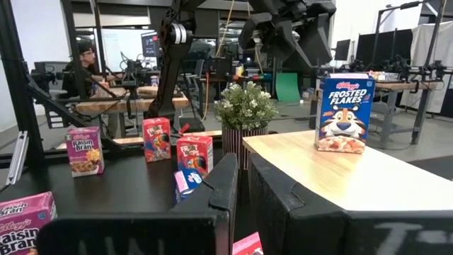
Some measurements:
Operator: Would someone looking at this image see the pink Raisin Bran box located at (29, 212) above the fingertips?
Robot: No.
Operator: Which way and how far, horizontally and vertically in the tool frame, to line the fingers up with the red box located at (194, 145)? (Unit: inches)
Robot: It's 3.3 inches left and 6.3 inches down in the gripper's frame.
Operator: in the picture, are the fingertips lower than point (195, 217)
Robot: No.
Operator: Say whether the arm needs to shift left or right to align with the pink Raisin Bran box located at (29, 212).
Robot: I'd say left.
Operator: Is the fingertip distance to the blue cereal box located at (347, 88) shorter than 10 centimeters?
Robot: no
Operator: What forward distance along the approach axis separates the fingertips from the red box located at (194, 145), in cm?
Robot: 37.1 centimeters more.
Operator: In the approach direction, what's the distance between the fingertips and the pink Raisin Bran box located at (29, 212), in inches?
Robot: That'd be 4.8 inches.
